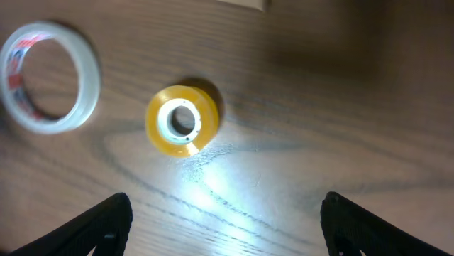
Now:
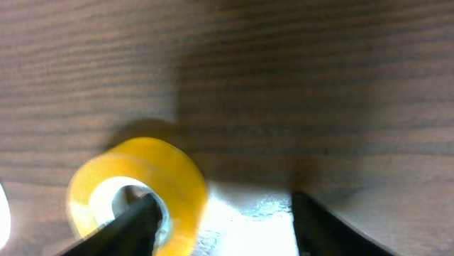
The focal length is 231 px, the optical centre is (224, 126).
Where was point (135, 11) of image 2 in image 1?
[221, 23]
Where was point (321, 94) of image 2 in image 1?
[294, 93]
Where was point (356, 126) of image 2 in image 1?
[305, 113]
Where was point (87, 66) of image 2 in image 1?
[184, 40]
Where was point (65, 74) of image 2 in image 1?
[170, 40]
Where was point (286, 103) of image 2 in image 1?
[277, 92]
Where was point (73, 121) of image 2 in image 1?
[162, 65]
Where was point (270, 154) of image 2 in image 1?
[261, 115]
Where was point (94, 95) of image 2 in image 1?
[181, 56]
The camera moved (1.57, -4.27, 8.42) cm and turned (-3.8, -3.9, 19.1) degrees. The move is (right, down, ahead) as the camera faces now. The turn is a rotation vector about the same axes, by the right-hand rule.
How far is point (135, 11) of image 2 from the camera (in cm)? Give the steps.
In image 1: (221, 23)
Lens distortion: small
Without the rotation = (221, 23) rotated by (3.8, 3.9, -19.1) degrees = (199, 9)
Parallax in x = 199 - 135 = 64 px
Pixels from centre = 199 - 224 = -25 px
Depth = (focal length * move right - pixels from centre * move ahead) / parallax = (231 * 1.57 - (-25) * 8.42) / 64 = (362.67 - (-210.5)) / 64 = 573.17 / 64 = 9.0 cm
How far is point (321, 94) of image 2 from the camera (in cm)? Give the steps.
In image 1: (294, 93)
Lens distortion: small
Without the rotation = (294, 93) rotated by (3.8, 3.9, -19.1) degrees = (295, 52)
Parallax in y = 52 - 94 = -42 px
Pixels from centre = 52 - 126 = -74 px
Depth = (focal length * move down - pixels from centre * move ahead) / parallax = (231 * (-4.27) - (-74) * 8.42) / (-42) = (-986.37 - (-623.08)) / (-42) = -363.29 / (-42) = 8.6 cm
